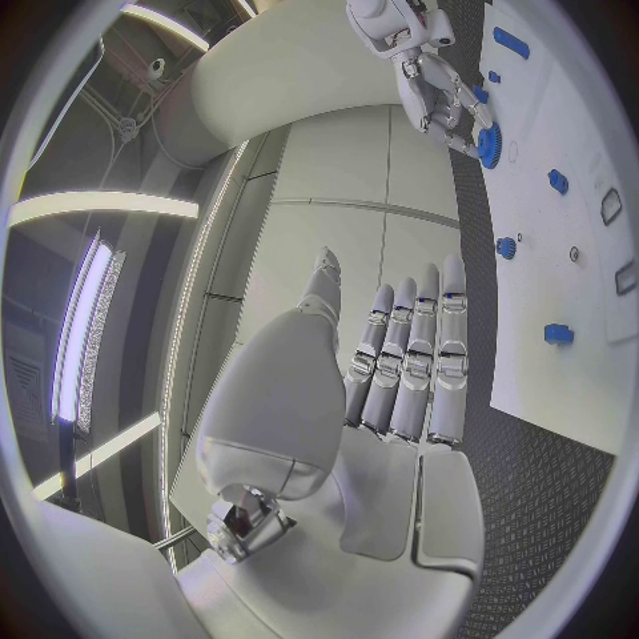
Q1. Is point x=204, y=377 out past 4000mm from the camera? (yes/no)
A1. no

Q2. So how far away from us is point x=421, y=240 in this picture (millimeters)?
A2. Its depth is about 974mm.

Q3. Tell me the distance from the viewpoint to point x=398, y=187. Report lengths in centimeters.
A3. About 101cm.

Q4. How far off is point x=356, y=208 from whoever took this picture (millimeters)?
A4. About 1113mm from the camera.

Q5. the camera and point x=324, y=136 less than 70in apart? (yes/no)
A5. yes

